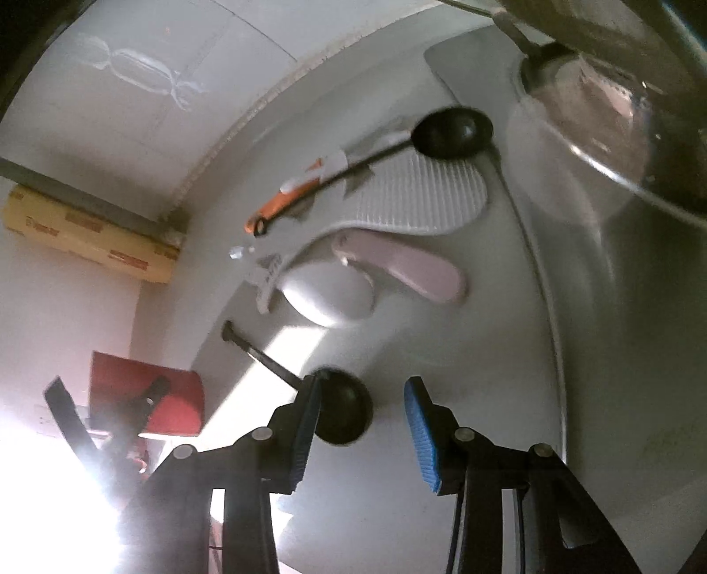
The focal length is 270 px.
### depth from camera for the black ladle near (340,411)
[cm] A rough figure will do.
Roughly 13 centimeters.

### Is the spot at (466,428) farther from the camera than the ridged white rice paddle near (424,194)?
no

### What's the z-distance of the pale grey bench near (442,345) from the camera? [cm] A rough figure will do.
It's roughly 13 centimeters from the lens.

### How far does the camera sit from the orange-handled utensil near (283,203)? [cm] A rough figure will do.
It's 23 centimeters away.

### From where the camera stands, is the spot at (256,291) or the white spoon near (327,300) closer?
Looks like the white spoon near (327,300).

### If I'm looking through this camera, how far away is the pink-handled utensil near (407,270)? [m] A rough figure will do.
Roughly 0.14 meters.

